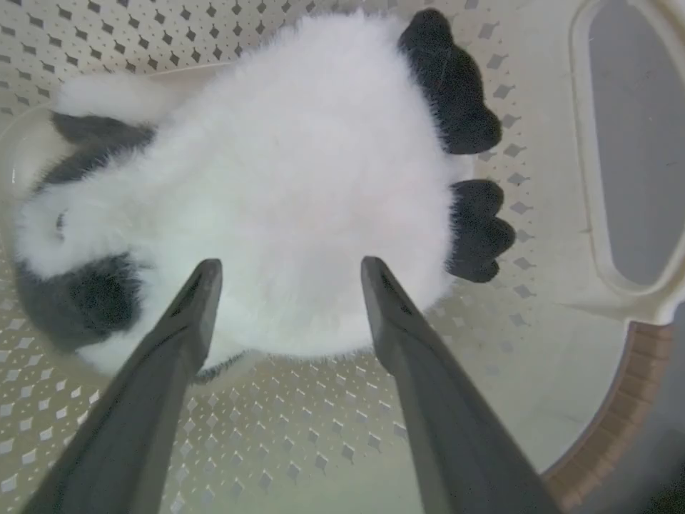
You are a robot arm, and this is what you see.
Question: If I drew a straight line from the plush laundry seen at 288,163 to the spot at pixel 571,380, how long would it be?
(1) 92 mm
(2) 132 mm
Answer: (2)

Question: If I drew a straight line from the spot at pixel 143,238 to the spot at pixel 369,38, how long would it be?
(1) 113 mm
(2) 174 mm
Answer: (1)

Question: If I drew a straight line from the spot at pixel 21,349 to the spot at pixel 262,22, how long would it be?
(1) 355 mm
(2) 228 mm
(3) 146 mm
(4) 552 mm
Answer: (2)

